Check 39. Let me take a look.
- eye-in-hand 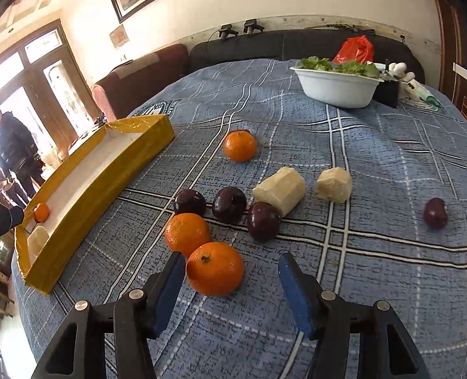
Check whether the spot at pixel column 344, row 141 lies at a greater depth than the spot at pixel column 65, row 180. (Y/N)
N.
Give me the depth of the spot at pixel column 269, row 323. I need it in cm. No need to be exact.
10 centimeters.
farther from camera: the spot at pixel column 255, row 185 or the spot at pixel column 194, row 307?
The spot at pixel column 255, row 185.
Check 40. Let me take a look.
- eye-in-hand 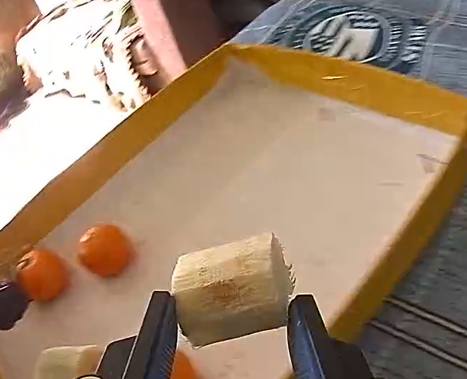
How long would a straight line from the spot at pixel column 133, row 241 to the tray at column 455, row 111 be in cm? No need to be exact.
23 centimeters.
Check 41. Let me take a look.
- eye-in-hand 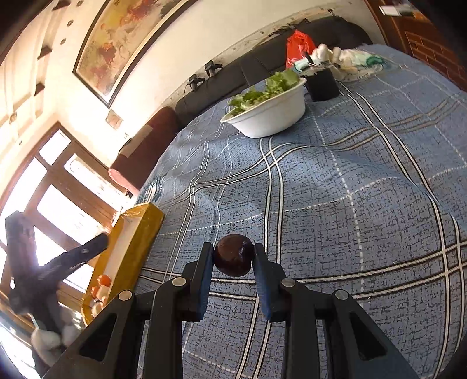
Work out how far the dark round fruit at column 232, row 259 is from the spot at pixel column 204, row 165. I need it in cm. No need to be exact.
28 centimeters.
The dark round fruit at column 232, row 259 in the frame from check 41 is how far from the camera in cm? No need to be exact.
10 centimeters.
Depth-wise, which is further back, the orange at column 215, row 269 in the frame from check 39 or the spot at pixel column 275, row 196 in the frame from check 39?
The spot at pixel column 275, row 196 in the frame from check 39.
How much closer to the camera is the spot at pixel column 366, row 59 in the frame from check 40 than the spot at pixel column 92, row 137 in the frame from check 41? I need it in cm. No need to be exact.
197 centimeters.
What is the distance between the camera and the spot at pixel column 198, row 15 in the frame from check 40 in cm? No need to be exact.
138 centimeters.
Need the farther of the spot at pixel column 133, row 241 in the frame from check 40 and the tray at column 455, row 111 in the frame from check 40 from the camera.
The spot at pixel column 133, row 241 in the frame from check 40.
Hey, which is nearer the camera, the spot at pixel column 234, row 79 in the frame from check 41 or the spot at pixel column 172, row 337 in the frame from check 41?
The spot at pixel column 172, row 337 in the frame from check 41.
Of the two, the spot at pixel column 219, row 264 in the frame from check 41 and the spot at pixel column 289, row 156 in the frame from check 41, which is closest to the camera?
The spot at pixel column 219, row 264 in the frame from check 41.
